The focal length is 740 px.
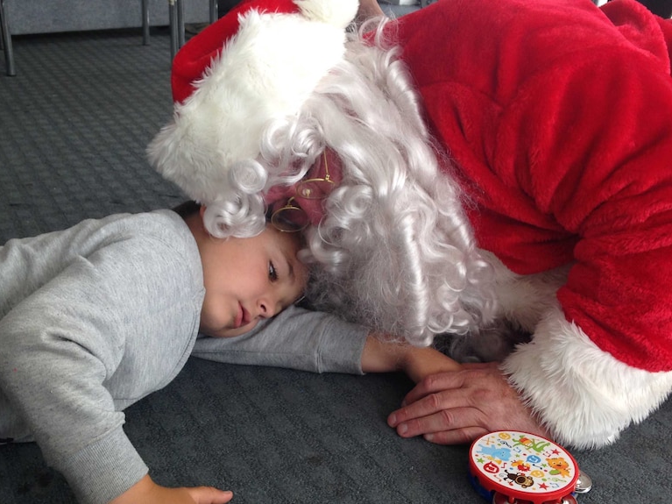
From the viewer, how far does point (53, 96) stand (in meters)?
1.90

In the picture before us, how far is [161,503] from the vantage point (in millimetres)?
673

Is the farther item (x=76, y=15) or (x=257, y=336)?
(x=76, y=15)

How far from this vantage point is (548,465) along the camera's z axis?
0.76m

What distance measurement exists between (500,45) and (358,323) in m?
0.39

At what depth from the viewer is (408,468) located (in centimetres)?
79

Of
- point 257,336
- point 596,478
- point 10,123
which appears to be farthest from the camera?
point 10,123

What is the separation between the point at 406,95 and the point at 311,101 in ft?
0.38

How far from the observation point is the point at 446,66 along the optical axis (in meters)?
0.86

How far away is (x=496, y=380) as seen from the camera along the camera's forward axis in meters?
0.85

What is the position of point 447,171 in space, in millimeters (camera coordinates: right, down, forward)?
(132, -96, 877)

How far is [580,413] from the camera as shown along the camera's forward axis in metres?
0.80

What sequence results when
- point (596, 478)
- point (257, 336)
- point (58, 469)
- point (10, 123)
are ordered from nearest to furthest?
1. point (58, 469)
2. point (596, 478)
3. point (257, 336)
4. point (10, 123)

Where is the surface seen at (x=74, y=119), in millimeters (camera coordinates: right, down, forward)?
(-625, -316, 1758)

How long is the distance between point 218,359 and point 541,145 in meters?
0.48

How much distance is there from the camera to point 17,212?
1.26m

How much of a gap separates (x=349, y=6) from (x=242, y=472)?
0.54m

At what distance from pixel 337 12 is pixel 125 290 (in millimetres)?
401

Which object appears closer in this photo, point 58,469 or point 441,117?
point 58,469

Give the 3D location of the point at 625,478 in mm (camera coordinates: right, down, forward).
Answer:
(310, 243, 793)

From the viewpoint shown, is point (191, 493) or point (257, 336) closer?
point (191, 493)

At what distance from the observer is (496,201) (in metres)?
0.86

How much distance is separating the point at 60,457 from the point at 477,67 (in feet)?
1.95
